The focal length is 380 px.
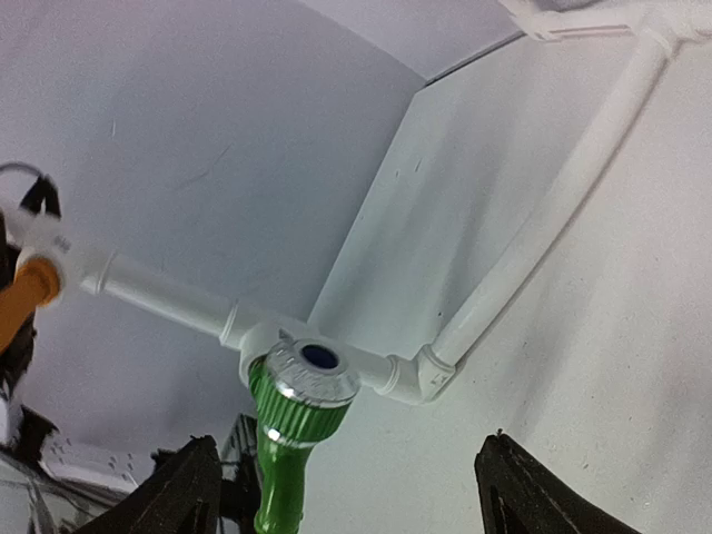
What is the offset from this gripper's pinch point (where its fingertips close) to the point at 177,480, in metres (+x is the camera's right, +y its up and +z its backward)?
(-0.039, 0.006, 0.026)

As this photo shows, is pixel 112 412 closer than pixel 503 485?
No

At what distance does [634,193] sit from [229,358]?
2.093 ft

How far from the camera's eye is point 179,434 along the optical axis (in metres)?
0.64

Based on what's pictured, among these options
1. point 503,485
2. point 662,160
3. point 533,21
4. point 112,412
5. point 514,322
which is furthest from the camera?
point 112,412

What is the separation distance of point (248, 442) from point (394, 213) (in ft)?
1.52

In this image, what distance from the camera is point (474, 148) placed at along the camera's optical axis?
0.41 metres

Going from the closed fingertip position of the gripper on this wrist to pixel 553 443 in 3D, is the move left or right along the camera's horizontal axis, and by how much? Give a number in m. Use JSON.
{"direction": "right", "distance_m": 0.119}

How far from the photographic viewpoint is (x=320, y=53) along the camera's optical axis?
2.075 feet

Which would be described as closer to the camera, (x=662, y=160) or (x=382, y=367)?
(x=662, y=160)

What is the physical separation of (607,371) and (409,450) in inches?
7.06

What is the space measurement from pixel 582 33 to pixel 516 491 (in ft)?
1.33

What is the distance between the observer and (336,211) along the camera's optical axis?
67.8 centimetres

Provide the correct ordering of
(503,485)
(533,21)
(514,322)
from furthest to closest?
(533,21)
(514,322)
(503,485)

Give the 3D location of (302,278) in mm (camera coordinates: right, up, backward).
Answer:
(-81, -19, -674)

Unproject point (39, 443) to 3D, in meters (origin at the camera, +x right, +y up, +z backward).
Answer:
(-0.467, -0.266, -0.406)

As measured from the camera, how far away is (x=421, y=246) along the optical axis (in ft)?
1.42

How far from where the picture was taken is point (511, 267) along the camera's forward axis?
26.1cm

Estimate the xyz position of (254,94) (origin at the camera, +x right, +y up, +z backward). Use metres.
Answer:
(-0.163, 0.302, -0.607)

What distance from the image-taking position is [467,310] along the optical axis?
10.86 inches

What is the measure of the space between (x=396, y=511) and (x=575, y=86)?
1.340 ft

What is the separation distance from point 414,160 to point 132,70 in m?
0.51

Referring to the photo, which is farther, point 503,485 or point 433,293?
point 433,293

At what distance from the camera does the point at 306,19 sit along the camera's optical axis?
24.23 inches

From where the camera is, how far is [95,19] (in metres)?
0.49

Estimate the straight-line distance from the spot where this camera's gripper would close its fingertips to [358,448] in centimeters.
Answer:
29.8

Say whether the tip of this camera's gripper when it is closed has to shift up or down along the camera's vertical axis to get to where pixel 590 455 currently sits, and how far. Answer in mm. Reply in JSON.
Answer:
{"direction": "down", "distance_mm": 51}
